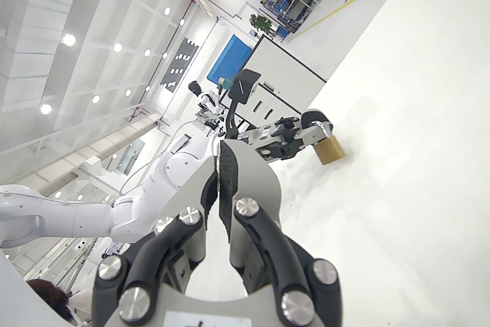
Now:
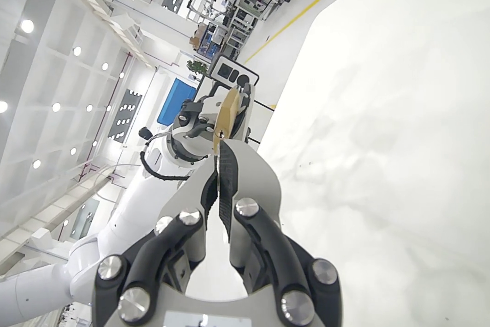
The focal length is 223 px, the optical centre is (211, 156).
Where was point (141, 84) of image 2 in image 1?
[199, 34]
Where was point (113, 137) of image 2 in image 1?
[165, 85]
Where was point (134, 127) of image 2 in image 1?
[186, 79]
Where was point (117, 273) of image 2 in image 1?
on the gripper
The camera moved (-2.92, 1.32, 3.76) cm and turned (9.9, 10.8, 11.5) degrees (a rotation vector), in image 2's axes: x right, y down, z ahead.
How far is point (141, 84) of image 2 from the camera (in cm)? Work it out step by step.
Match in image 1: (199, 34)
Lens distortion: small
Without the rotation = (199, 34) rotated by (-9.9, -10.8, -11.5) degrees = (139, 85)
Parallax in x = 139 - 141 = -2 px, too small to triangulate
Estimated depth ≈ 576.8 cm
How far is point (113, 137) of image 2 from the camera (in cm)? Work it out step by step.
Match in image 1: (165, 85)
Lens distortion: small
Without the rotation = (165, 85) rotated by (-9.9, -10.8, -11.5) degrees = (112, 137)
Parallax in x = 112 - 113 = -1 px, too small to triangulate
Estimated depth ≈ 576.2 cm
